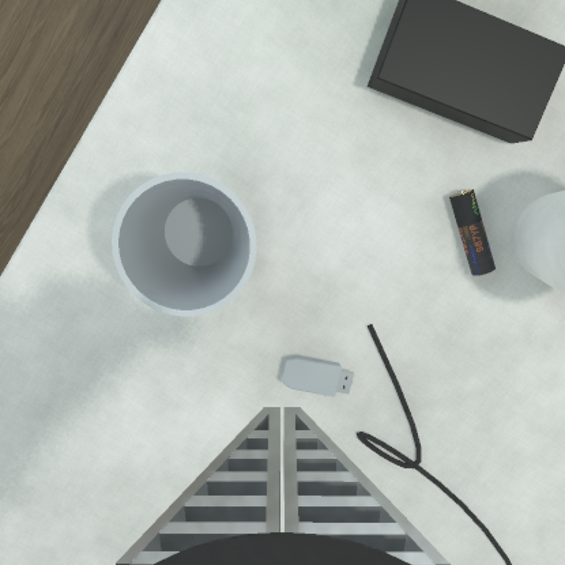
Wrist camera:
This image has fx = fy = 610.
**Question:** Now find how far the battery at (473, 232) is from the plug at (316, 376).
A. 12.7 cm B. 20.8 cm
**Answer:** A

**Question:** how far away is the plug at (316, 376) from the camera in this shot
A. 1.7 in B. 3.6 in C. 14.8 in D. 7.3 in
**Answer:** C

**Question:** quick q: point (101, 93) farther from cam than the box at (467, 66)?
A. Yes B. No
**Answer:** A

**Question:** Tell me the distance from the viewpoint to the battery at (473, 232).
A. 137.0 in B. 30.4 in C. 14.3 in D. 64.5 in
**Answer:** C

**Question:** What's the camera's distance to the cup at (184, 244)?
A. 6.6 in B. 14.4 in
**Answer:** B

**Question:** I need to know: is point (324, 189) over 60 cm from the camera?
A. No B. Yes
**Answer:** A

